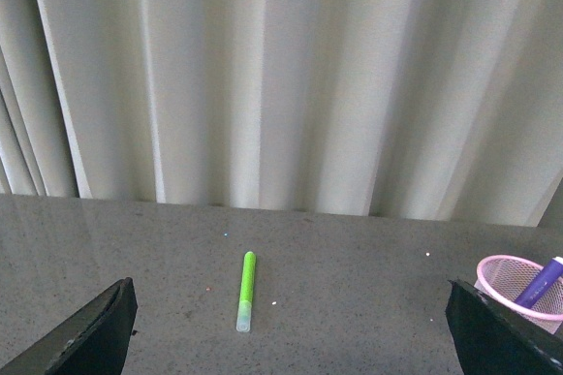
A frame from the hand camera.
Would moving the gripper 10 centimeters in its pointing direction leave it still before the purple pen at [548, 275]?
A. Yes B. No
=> A. Yes
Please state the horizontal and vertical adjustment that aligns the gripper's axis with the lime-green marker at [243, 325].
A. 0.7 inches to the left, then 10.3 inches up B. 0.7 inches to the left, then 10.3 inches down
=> B. 0.7 inches to the left, then 10.3 inches down
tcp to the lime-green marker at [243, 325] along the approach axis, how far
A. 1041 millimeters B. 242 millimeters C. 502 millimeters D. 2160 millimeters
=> B. 242 millimeters
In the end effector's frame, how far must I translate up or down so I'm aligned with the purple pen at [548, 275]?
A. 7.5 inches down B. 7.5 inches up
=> A. 7.5 inches down
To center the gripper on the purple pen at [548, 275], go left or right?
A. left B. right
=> B. right
